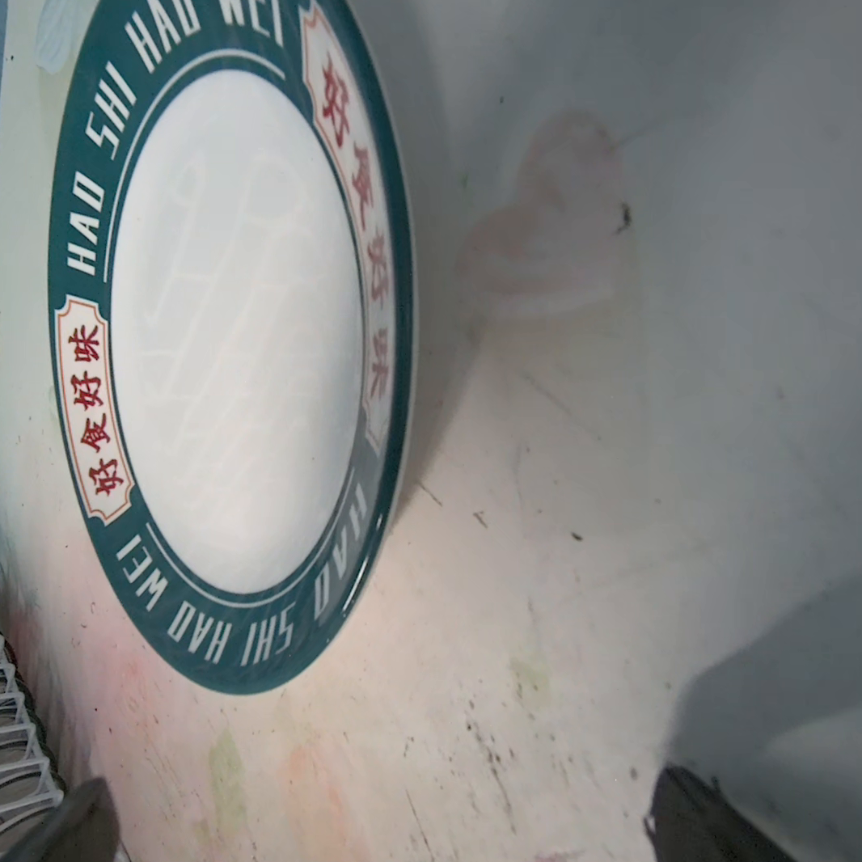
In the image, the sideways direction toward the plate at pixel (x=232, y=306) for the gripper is left.
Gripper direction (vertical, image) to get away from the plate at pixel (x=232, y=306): down.
